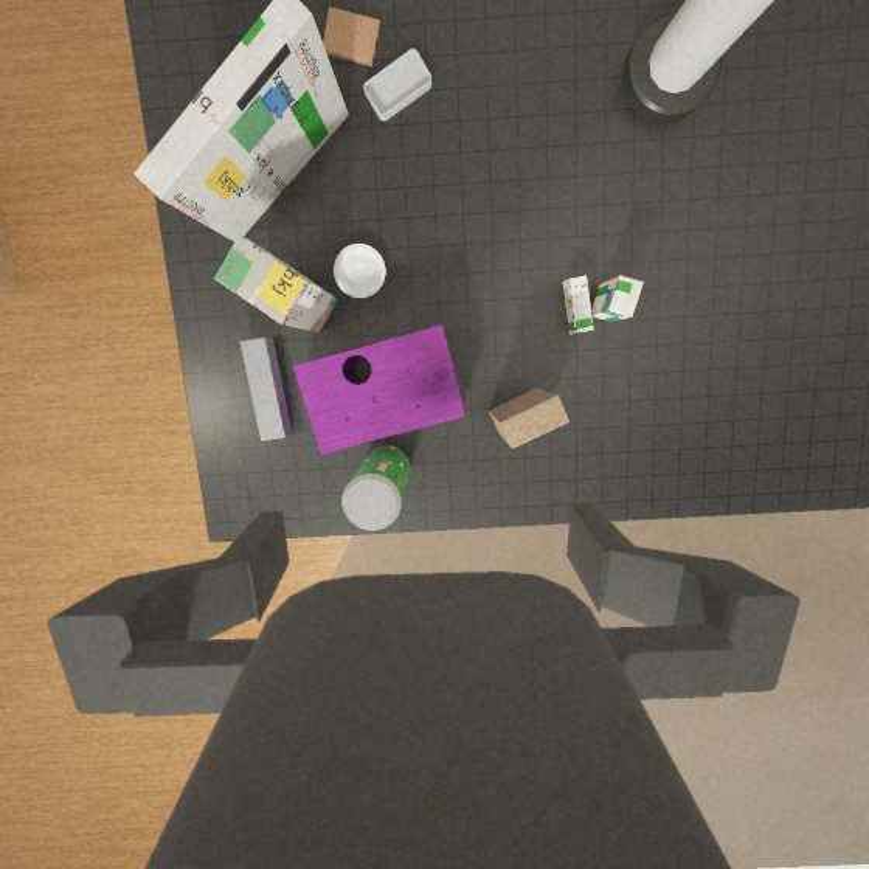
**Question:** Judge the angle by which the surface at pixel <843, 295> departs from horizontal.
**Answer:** 0 deg.

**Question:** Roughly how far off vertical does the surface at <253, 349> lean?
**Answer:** 90 deg.

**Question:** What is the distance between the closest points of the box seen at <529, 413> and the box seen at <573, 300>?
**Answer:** 6.9cm.

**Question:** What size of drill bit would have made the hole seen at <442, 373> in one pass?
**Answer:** 1.4cm.

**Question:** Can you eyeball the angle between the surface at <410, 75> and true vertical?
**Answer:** 90 deg.

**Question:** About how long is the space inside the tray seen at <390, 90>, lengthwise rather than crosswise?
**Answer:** 6.1cm.

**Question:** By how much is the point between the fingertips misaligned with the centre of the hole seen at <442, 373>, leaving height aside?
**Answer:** 3.6cm.

